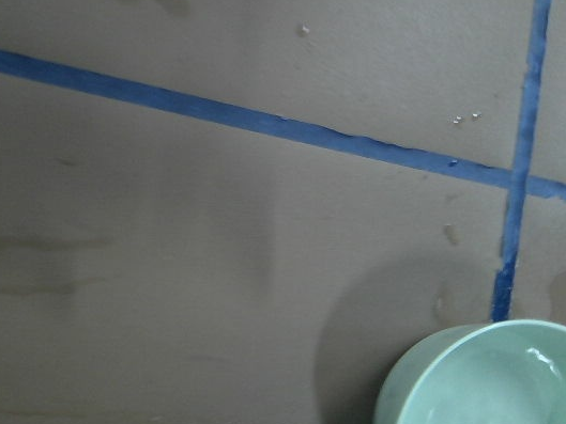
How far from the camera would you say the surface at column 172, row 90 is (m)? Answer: 0.223
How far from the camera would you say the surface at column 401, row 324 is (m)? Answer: 0.245
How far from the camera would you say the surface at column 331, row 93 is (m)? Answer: 0.239
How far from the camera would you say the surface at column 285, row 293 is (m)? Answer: 0.233
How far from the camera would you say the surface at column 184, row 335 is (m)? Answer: 0.223
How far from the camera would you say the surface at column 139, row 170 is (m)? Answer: 0.219
